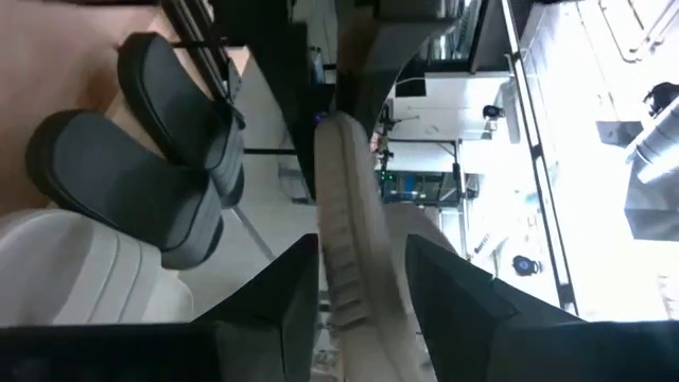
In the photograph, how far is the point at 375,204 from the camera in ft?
0.358

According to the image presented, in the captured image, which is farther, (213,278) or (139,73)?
(213,278)

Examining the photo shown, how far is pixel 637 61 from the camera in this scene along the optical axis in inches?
112.14

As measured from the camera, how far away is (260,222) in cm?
302.5

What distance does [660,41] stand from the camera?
8.789ft

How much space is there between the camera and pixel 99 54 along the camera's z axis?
374mm

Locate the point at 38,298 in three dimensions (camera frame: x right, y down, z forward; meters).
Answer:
(-0.220, 0.082, 0.253)

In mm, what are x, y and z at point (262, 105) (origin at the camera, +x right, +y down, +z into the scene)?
(-638, -710, 2969)

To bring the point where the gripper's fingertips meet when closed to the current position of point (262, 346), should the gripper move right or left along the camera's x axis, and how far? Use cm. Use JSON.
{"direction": "left", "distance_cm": 2.2}

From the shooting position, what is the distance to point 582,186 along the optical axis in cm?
289.5

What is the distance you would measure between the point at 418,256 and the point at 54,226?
297mm

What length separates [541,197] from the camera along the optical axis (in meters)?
2.738

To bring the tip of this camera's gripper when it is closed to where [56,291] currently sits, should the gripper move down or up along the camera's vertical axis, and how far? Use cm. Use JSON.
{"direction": "down", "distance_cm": 5.9}

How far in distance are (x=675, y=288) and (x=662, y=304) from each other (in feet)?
0.477

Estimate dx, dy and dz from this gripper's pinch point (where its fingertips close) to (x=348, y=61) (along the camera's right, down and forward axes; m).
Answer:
(-0.006, -0.066, 0.021)

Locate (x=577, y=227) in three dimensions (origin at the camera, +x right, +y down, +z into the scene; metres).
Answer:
(2.027, 0.332, 2.880)

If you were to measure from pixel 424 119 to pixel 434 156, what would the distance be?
100.0 cm

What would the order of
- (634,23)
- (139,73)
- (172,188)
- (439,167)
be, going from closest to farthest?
(139,73), (172,188), (634,23), (439,167)

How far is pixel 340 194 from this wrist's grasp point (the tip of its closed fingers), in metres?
0.019

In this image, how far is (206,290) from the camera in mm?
2233

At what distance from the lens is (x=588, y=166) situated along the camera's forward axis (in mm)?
2880

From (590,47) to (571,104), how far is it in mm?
572

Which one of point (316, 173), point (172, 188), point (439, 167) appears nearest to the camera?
point (316, 173)

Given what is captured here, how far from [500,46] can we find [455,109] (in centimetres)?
105.2

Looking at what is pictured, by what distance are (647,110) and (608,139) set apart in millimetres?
277

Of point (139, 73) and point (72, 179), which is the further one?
point (139, 73)

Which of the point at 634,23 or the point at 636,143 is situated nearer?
the point at 636,143
